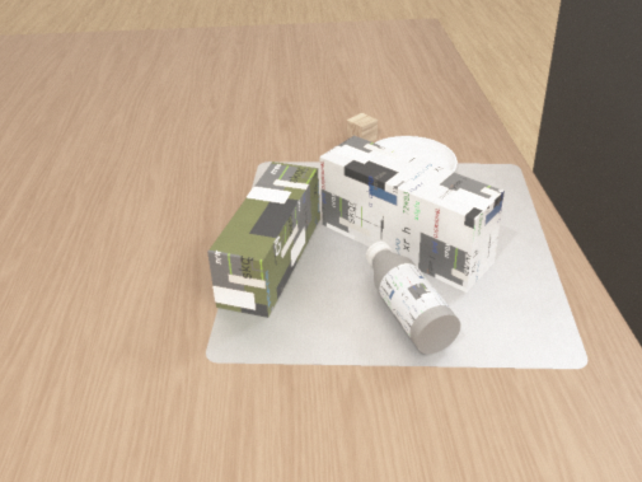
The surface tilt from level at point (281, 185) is 0°.
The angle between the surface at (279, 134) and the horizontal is 0°.
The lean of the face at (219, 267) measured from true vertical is 0°.
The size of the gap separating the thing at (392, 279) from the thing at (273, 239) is 84 millimeters.
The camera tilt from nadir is 52°.
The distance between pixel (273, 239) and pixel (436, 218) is 180 millimeters.
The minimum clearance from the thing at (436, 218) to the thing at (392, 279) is 14 millimeters.
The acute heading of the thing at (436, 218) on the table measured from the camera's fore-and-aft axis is 49°.
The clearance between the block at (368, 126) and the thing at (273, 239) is 201 millimeters.
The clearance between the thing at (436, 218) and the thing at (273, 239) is 6 millimeters.
